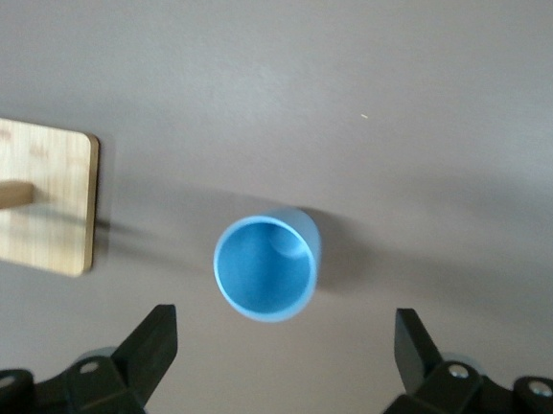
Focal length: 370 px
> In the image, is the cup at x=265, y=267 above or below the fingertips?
above
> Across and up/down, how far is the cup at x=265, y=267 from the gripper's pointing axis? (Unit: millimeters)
left: 31 mm, then down: 29 mm
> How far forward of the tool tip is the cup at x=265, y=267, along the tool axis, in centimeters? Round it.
around 18 cm
